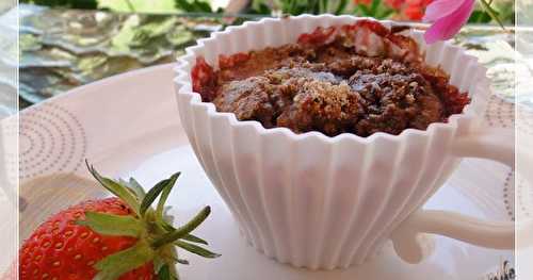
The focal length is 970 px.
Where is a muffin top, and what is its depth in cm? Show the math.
Position in the image: (333, 84)
Endpoints: (194, 80), (467, 95)
Span in the image = sqrt((467 - 194)^2 + (95 - 80)^2) = 273 px
Real span: about 6.7 cm
Depth = focal length * real span / span in the image = 970 * 6.7 / 273 = 23.8 cm
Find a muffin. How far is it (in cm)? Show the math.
Position in the image: (326, 130)
Endpoints: (186, 130), (480, 121)
Span in the image = sqrt((480 - 186)^2 + (130 - 121)^2) = 294 px
Real span: about 6.9 cm
Depth = focal length * real span / span in the image = 970 * 6.9 / 294 = 22.8 cm
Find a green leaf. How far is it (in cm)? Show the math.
Position in the image: (112, 225)
Endpoints: (78, 220), (142, 229)
Span in the image = sqrt((142 - 78)^2 + (229 - 220)^2) = 65 px
Real span: about 1.4 cm
Depth = focal length * real span / span in the image = 970 * 1.4 / 65 = 20.9 cm
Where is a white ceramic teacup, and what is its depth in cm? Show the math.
Position in the image: (341, 168)
Endpoints: (188, 133), (511, 223)
Span in the image = sqrt((511 - 188)^2 + (223 - 133)^2) = 335 px
Real span: about 7.7 cm
Depth = focal length * real span / span in the image = 970 * 7.7 / 335 = 22.3 cm
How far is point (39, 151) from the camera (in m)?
0.28
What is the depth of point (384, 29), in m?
0.26
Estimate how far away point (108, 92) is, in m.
0.31
